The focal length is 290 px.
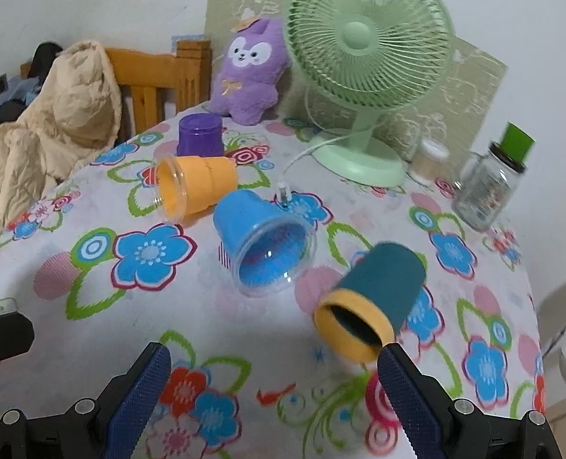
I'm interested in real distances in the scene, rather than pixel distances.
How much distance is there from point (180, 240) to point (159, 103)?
54.2cm

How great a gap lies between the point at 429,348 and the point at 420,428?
20.3 centimetres

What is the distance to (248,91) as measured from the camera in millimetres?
477

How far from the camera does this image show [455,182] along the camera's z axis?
0.510m

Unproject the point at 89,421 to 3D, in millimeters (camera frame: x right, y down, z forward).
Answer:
(-54, 52, 53)

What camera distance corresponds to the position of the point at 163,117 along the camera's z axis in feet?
2.255

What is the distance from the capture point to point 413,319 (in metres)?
0.256

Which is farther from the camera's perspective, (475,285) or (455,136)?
(455,136)

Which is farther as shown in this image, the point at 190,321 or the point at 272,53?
the point at 272,53

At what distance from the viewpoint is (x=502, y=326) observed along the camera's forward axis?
0.268 meters

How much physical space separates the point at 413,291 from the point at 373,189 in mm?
229

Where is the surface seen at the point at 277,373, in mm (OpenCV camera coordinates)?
(-4, 109, 199)

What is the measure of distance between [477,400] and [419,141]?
1.385 feet

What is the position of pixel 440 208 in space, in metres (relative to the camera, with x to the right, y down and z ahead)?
(0.260, -0.042, 0.429)

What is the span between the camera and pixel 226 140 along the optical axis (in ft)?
1.506

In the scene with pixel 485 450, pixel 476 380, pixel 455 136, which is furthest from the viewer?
pixel 455 136

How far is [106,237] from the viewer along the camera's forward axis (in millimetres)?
267

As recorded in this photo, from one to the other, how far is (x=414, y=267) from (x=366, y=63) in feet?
0.771

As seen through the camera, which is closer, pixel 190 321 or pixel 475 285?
pixel 190 321

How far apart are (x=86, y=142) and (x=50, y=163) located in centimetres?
17.8

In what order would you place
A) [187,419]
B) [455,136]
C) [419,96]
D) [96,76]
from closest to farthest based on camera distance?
[187,419]
[419,96]
[455,136]
[96,76]

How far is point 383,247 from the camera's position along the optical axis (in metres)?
0.256

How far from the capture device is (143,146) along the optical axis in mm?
417
